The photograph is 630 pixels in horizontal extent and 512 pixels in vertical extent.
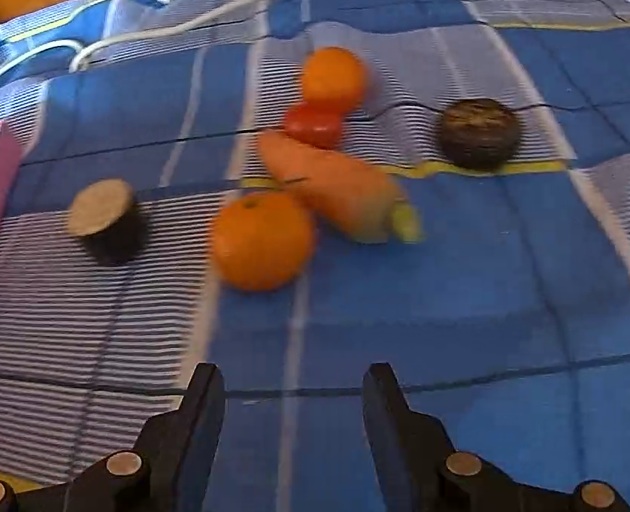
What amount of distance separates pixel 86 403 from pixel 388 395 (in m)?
0.118

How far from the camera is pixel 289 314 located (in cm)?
17.2

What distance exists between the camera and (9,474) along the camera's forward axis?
0.136m

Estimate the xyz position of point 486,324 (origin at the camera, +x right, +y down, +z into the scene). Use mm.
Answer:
(61, 24, 155)

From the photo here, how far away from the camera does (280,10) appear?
334 millimetres

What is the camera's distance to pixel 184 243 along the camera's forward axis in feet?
0.671

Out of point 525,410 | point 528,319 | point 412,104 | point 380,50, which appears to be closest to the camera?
point 525,410

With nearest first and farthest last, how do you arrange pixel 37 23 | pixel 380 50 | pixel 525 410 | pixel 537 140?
1. pixel 525 410
2. pixel 537 140
3. pixel 380 50
4. pixel 37 23

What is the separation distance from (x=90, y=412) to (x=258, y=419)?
2.62 inches

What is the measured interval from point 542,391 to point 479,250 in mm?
65

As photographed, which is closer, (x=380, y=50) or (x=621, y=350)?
(x=621, y=350)

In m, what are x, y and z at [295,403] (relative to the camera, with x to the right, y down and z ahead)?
(-0.006, 0.049, 0.148)

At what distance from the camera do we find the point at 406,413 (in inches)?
3.87

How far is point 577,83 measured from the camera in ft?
0.789

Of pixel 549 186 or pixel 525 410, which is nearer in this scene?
pixel 525 410

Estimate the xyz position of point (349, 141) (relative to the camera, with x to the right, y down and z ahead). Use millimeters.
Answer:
(18, -58, 230)

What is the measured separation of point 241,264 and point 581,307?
4.99 inches

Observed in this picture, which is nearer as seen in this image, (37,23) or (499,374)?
(499,374)

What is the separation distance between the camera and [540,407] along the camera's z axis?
12.9cm

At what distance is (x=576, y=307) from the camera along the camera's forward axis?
0.149 metres

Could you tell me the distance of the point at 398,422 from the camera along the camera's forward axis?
0.095 metres

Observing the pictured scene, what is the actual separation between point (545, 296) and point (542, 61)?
0.610ft

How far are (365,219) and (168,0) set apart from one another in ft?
1.283
